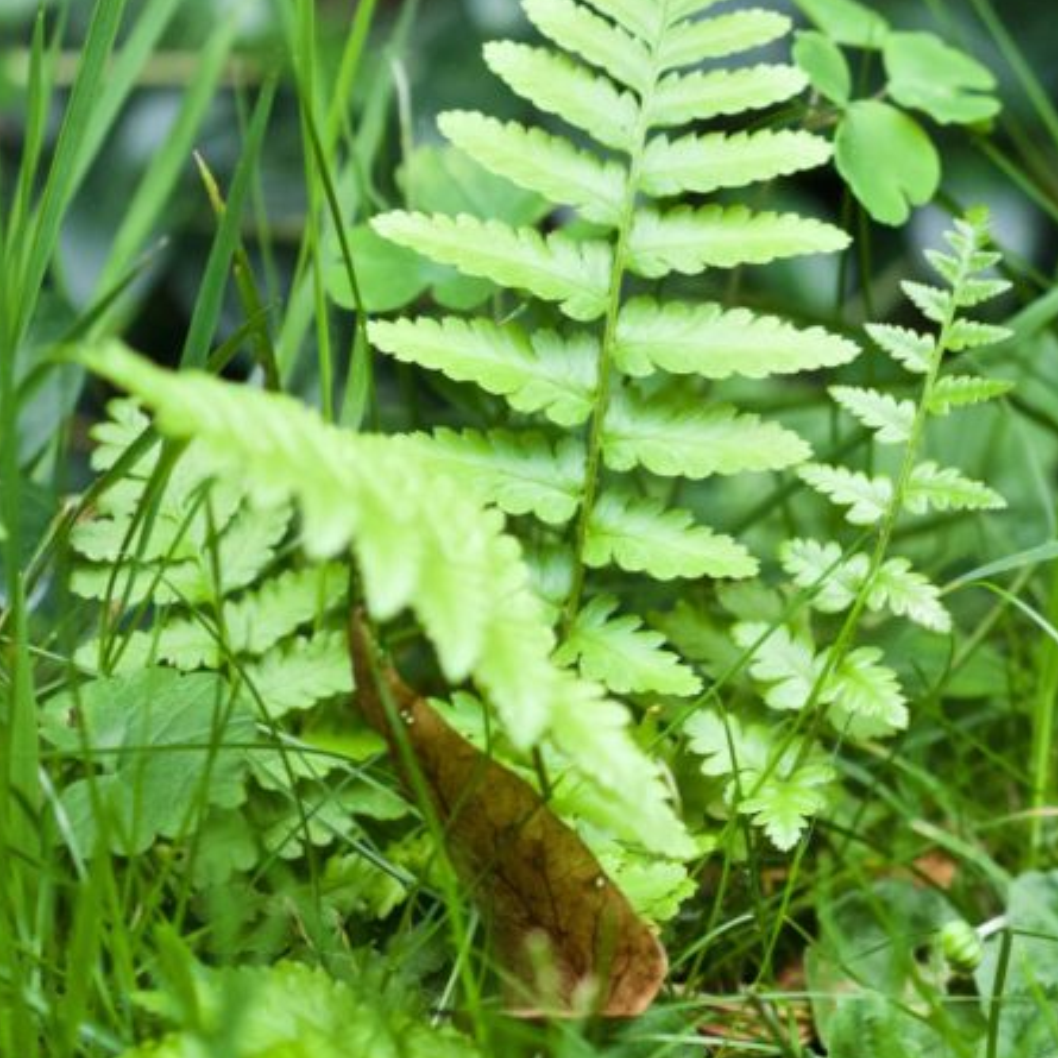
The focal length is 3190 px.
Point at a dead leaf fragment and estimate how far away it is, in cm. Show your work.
Pixel: (514, 861)
Edge pixels: (353, 619), (628, 1009)
Span in the image = √((628 - 353)² + (1009 - 619)²) = 477 px
Actual span ≈ 7.2 cm
Distance from the camera = focal length · actual span / span in the image = 3190 · 7.2 / 477 = 48.2 cm
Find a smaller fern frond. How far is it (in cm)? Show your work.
Pixel: (859, 567)
Edge pixels: (759, 823), (983, 224)
Span in the image = √((983 - 759)² + (823 - 224)²) = 640 px
Actual span ≈ 10.1 cm
Distance from the camera = focal length · actual span / span in the image = 3190 · 10.1 / 640 = 50.3 cm
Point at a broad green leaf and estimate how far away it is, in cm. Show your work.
Pixel: (150, 754)
Edge pixels: (65, 809), (238, 702)
Span in the image = √((238 - 65)² + (809 - 702)²) = 203 px
Actual span ≈ 3.1 cm
Distance from the camera = focal length · actual span / span in the image = 3190 · 3.1 / 203 = 48.7 cm
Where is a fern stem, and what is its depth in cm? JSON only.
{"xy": [616, 298], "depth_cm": 51.6}
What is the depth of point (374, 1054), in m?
0.449
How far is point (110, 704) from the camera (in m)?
0.494
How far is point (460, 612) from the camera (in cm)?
42.5
